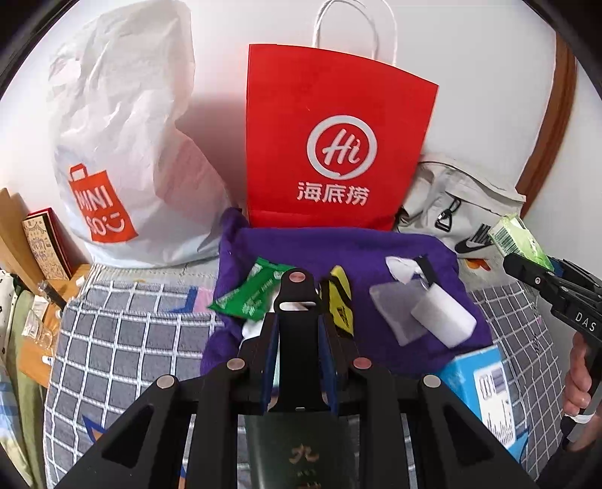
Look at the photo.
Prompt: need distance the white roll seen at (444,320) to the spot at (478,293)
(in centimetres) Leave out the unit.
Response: 18.3

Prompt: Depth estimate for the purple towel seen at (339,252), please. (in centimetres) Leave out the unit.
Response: 32.9

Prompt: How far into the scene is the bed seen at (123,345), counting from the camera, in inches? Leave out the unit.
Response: 8.0

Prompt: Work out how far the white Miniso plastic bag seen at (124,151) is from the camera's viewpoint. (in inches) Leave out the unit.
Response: 5.5

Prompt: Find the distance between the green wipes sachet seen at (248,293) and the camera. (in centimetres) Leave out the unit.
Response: 23.1

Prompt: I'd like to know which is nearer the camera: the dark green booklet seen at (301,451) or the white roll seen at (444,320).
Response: dark green booklet

